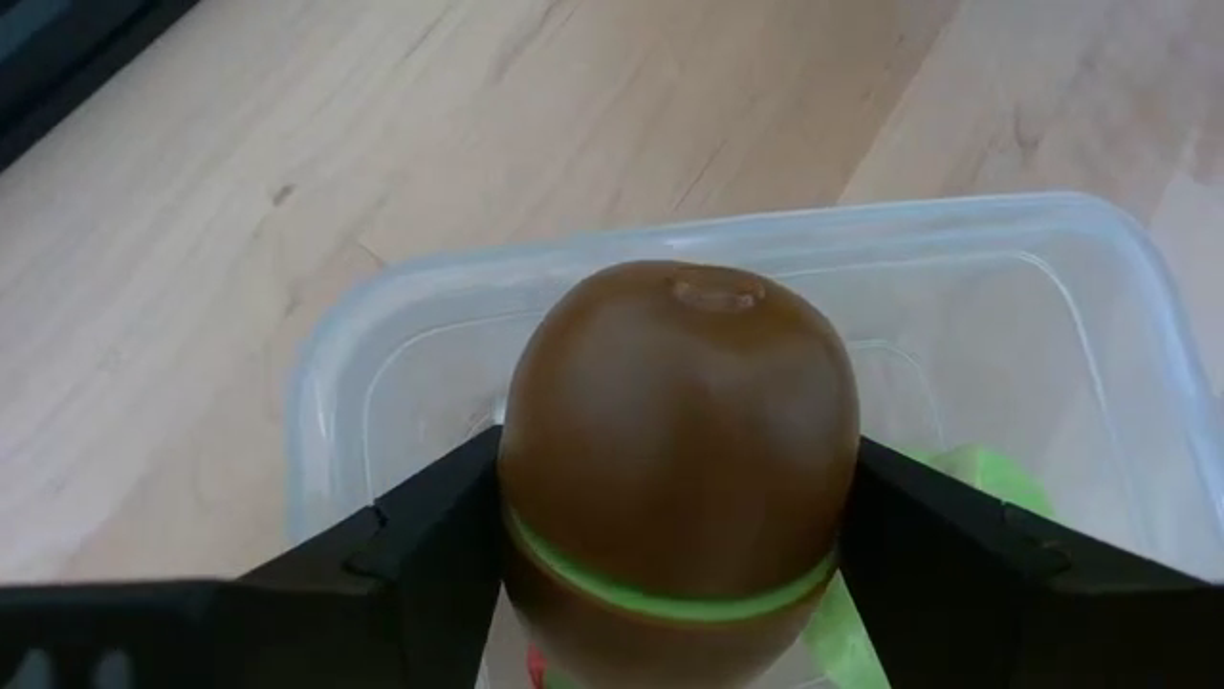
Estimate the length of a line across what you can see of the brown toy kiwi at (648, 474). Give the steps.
Real span ≈ 4.8 cm
Endpoints: (500, 474), (852, 474)
Span in the image = 852 − 500 = 352 px
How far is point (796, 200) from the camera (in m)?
0.175
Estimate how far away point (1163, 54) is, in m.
0.219
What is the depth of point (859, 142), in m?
0.183
